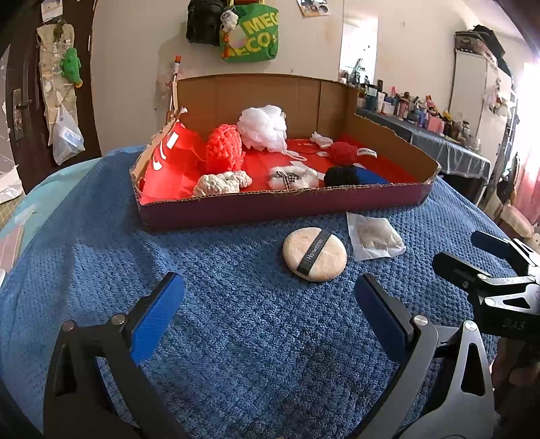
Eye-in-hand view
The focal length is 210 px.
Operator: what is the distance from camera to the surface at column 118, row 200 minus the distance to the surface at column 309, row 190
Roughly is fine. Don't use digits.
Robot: Four centimetres.
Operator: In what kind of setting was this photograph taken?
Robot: It was taken indoors, in a room with pale walls and a cluttered counter at the back.
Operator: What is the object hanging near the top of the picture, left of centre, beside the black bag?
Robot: It is a green bag with a colourful pattern.
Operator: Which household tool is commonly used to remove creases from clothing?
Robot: An iron
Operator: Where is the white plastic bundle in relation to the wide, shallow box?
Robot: Inside the box
